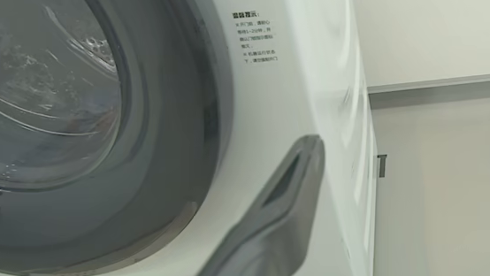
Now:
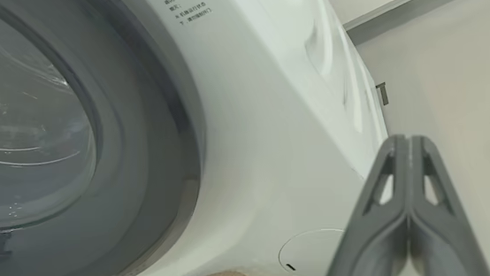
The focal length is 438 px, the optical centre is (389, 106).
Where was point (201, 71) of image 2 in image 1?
[242, 105]
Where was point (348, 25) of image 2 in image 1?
[370, 90]
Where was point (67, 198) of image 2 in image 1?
[60, 176]
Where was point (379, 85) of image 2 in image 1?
[381, 156]
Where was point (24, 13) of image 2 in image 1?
[109, 3]
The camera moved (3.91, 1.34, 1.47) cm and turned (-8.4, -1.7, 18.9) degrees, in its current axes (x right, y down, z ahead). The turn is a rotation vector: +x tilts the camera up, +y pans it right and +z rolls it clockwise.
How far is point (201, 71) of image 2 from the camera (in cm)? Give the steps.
Match in image 1: (242, 105)
Lens distortion: small
Without the rotation = (242, 105) rotated by (8.4, 1.7, -18.9) degrees = (253, 87)
Disparity in x = 253 - 201 = 52 px
Pixels from centre = 253 - 389 = -136 px
Depth = (focal length · move right - pixels from centre · move ahead) / disparity = (438 · 3.91 - (-136) · 1.47) / 52 = (1712.58 - (-199.92)) / 52 = 1912.5 / 52 = 36.8 cm
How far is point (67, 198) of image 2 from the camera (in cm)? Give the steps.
Match in image 1: (60, 176)
Lens distortion: too large to triangulate
Estimated depth ≈ 42.7 cm
